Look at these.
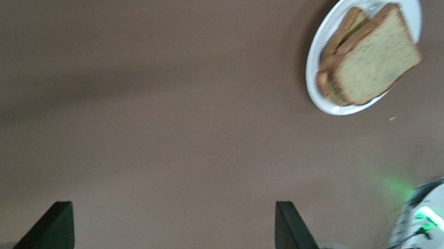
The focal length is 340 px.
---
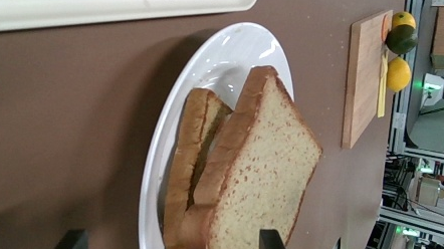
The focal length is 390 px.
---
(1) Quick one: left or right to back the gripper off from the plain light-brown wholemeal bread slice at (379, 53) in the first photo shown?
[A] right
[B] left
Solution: B
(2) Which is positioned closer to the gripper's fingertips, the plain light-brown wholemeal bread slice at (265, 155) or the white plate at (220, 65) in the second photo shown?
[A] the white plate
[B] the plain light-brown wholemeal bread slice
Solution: B
